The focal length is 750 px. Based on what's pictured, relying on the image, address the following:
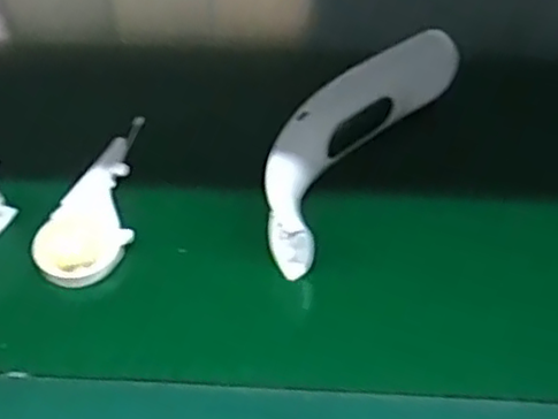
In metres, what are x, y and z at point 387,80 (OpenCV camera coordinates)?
(0.067, -0.080, 0.463)

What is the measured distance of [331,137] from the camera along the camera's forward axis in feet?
1.470

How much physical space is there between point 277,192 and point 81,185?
0.391ft

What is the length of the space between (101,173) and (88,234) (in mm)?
38

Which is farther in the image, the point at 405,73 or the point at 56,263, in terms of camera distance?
the point at 405,73

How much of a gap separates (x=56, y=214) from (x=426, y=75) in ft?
0.808

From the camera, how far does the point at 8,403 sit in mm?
374

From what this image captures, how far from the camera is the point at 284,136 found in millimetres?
431

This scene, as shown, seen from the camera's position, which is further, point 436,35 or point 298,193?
point 436,35

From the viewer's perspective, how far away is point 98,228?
0.435m

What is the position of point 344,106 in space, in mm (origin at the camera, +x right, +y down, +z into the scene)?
(39, -61, 448)

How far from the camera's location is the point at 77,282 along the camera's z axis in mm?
415

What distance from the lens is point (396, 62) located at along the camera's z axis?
0.463 m

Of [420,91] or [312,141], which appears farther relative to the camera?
[420,91]

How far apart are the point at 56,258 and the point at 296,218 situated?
0.138 meters

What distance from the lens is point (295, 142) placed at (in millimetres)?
433

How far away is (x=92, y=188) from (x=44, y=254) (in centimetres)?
4.8

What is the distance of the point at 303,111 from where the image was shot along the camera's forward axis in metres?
0.440

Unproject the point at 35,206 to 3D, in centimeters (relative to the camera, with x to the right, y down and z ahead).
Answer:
(-14.4, -0.2, 45.1)

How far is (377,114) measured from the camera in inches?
18.67

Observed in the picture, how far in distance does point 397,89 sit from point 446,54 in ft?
0.163
